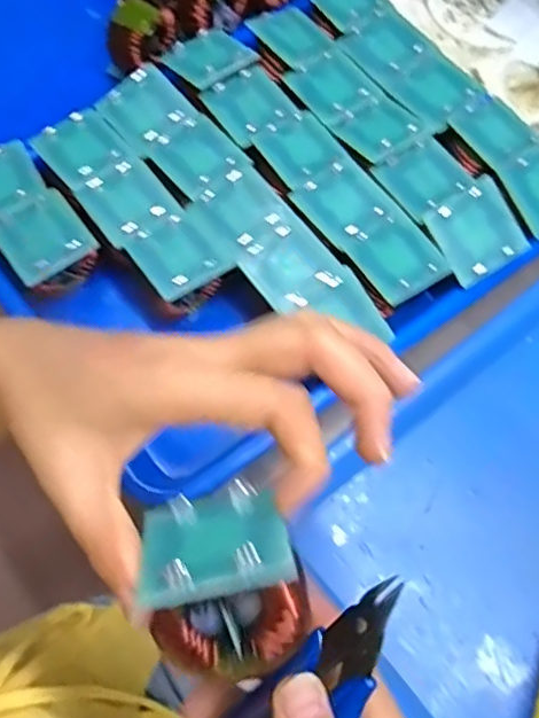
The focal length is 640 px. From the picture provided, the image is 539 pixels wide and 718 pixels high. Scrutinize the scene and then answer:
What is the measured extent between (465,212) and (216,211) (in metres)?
0.141

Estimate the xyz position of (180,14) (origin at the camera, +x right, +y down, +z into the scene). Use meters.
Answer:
(-0.061, -0.237, 0.469)

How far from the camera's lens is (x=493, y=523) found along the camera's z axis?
0.338 metres

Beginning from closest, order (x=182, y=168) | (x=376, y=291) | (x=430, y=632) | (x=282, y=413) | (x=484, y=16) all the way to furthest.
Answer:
(x=282, y=413) < (x=430, y=632) < (x=376, y=291) < (x=182, y=168) < (x=484, y=16)

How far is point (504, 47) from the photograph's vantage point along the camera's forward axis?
460mm

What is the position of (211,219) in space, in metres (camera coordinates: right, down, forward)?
(-0.033, -0.079, 0.378)

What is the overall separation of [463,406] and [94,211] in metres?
0.242

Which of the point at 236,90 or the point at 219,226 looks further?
the point at 236,90

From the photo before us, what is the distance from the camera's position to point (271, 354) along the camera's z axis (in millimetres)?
204

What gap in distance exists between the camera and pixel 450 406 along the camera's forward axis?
14.44 inches

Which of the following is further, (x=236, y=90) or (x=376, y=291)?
(x=236, y=90)

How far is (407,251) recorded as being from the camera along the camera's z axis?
0.366 meters

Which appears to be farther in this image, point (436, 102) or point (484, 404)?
point (436, 102)

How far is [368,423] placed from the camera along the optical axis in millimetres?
194

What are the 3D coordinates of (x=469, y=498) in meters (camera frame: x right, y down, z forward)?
(0.110, 0.077, 0.345)

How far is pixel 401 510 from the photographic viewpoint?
34.5cm

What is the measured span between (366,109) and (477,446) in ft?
0.717

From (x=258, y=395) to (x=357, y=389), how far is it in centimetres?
3.0

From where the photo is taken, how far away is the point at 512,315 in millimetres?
364

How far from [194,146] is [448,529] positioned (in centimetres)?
26.9

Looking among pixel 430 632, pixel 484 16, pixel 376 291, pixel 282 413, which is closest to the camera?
pixel 282 413

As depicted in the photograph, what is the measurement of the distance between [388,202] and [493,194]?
58mm

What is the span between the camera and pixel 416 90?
1.376 feet
